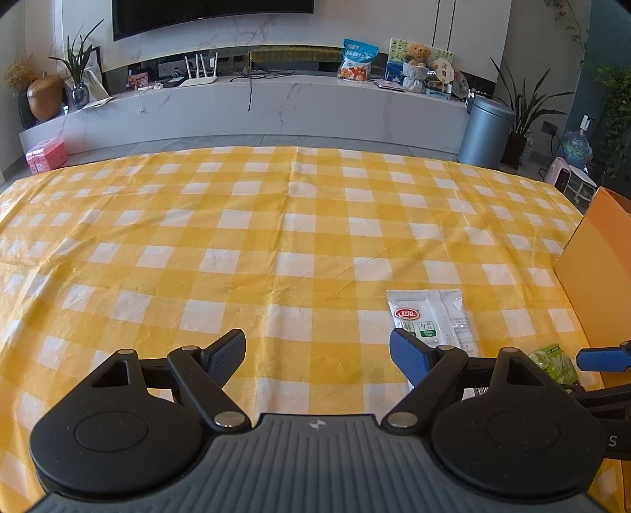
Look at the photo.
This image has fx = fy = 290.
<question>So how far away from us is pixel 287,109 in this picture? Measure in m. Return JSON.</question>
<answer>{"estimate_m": 1.3}</answer>
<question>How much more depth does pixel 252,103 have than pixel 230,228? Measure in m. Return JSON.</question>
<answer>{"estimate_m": 1.0}</answer>
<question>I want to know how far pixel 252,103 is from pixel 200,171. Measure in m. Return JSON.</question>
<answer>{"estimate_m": 1.2}</answer>
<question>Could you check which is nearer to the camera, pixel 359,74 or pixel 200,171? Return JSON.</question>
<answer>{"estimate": "pixel 200,171"}</answer>
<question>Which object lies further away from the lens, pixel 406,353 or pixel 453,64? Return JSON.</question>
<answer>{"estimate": "pixel 453,64"}</answer>
